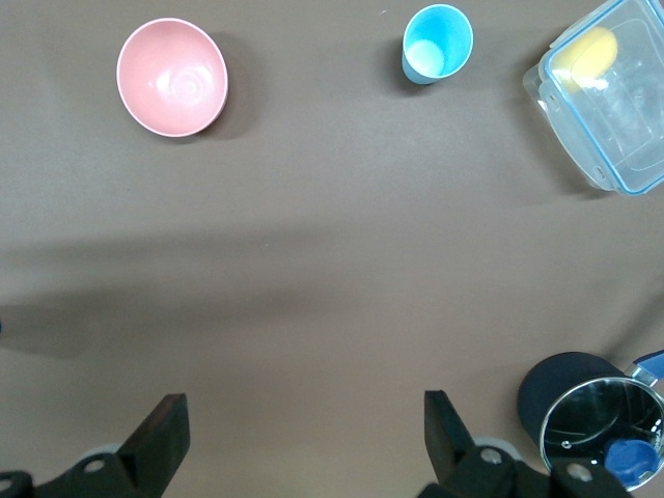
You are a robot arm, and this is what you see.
### check: width of the pink bowl at (171, 66) < 10 inches? (Y/N)
Y.

### The pink bowl at (171, 66) — depth?
20.2 inches.

### What distance separates the light-blue cup at (439, 31) from the camera?
19.1 inches.

